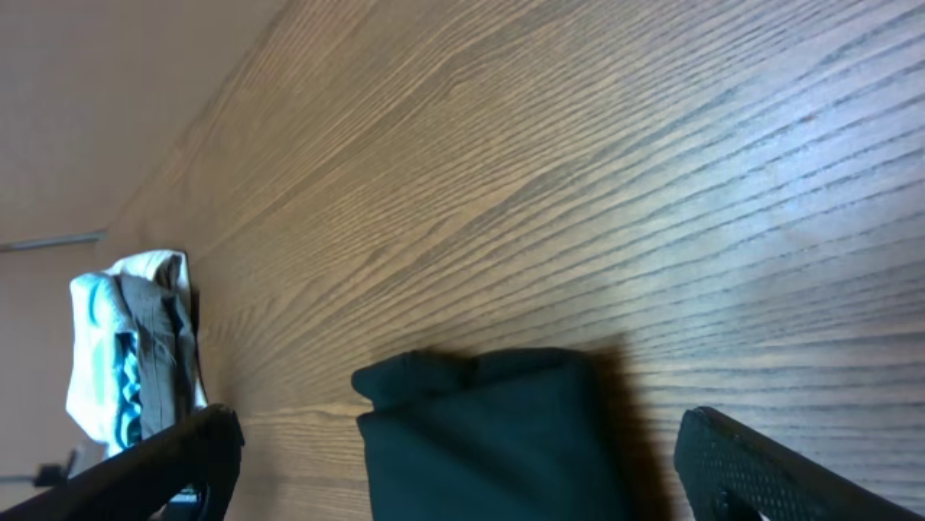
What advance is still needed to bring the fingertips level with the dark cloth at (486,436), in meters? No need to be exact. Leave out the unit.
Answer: 0.13
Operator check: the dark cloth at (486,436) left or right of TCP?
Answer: right
